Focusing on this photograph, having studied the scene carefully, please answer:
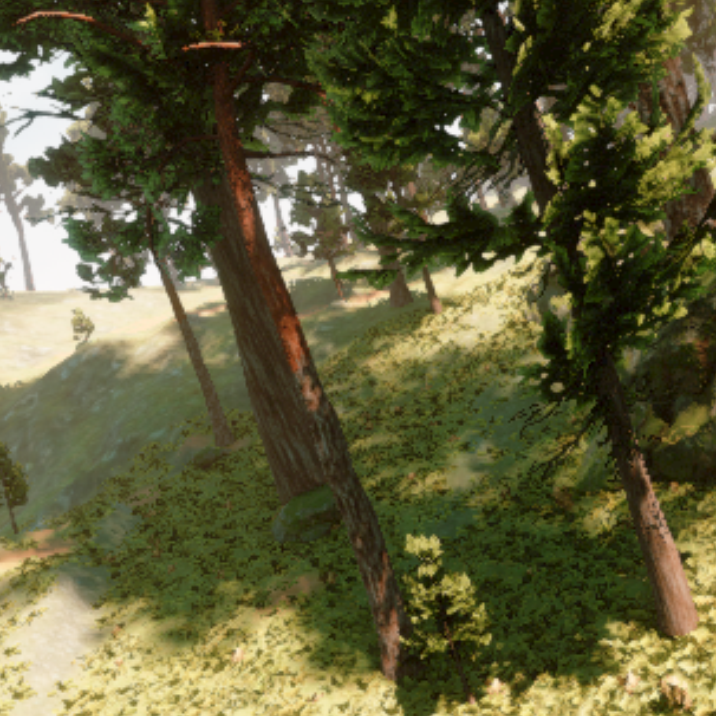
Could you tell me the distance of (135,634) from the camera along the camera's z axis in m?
22.8

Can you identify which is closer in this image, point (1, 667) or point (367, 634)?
point (367, 634)

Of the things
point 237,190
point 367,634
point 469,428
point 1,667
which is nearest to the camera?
point 237,190

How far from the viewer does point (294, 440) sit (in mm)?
25764

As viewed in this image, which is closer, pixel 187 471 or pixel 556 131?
pixel 556 131

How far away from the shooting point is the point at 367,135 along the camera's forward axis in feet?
45.9

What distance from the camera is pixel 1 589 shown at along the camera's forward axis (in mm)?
25450

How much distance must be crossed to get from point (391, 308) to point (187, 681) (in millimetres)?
25446

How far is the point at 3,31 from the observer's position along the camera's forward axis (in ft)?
60.9

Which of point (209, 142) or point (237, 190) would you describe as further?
point (209, 142)

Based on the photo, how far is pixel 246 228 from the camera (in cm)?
1770

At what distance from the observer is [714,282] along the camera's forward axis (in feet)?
57.8

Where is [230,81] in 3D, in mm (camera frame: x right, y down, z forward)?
(-3024, -6698, 17870)

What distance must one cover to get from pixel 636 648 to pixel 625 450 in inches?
155

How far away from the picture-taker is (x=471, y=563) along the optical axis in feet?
68.5

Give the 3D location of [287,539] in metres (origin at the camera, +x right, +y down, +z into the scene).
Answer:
(-2.22, 5.80, 25.26)

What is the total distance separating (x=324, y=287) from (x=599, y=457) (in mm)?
37372

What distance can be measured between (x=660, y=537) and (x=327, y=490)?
12.7 metres

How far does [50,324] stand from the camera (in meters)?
74.8

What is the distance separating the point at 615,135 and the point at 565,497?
1204 cm

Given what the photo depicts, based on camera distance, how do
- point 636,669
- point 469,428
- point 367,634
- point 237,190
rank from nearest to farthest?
point 636,669 → point 237,190 → point 367,634 → point 469,428

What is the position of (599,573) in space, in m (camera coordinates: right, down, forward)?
(5.72, 4.98, 17.95)

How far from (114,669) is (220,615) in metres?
3.02
